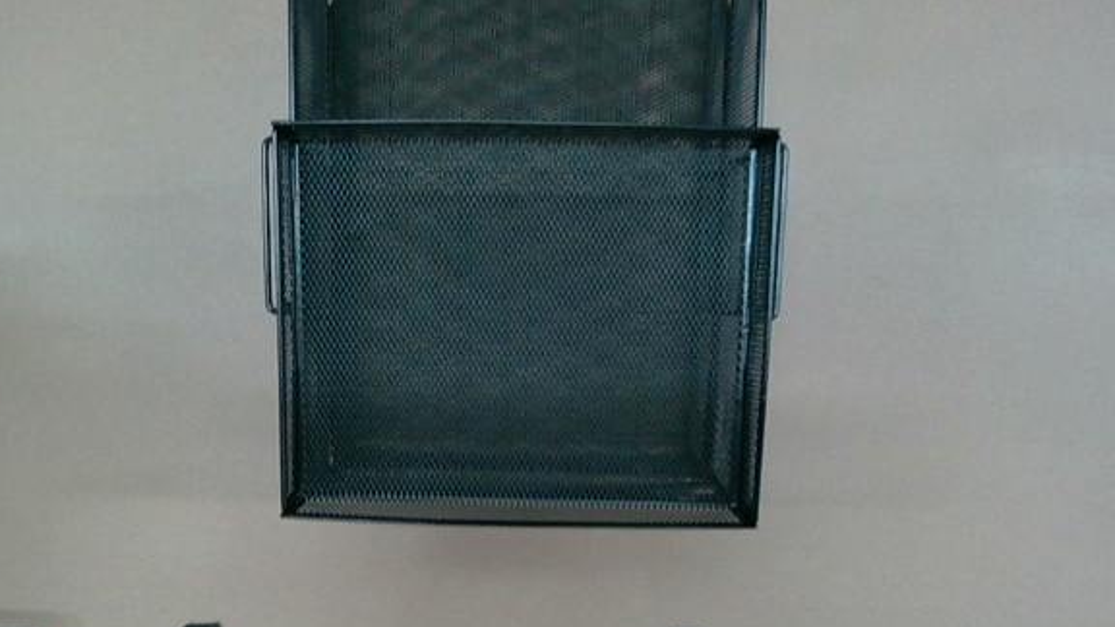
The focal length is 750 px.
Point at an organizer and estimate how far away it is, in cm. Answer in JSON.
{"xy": [446, 335], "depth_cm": 52.1}
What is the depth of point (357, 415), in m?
0.528
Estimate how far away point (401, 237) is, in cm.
51.4
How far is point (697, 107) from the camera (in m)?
0.505
